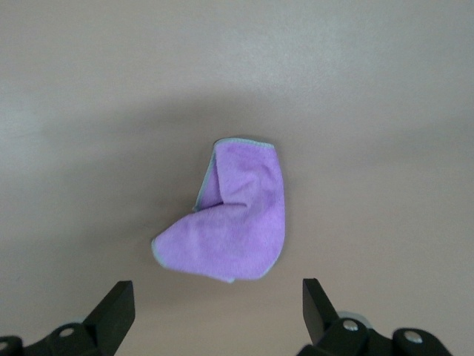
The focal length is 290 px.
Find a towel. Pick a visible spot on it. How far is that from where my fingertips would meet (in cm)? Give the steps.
Where the fingertips would meet: pixel (219, 283), depth ≈ 16.4 cm
Towel: pixel (229, 241), depth ≈ 35.0 cm
Ahead = object depth − fingertip depth = 35.0 − 16.4 = 18.6 cm
Right of the fingertips ≈ 0.0 cm
Down from the fingertips ≈ 1.6 cm
Total distance = √(ahead² + right² + down²) = √(18.6² + 0.0² + 1.6²) = 18.7 cm
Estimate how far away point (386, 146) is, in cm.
34.6
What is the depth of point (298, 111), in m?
0.332
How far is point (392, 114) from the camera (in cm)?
33.5
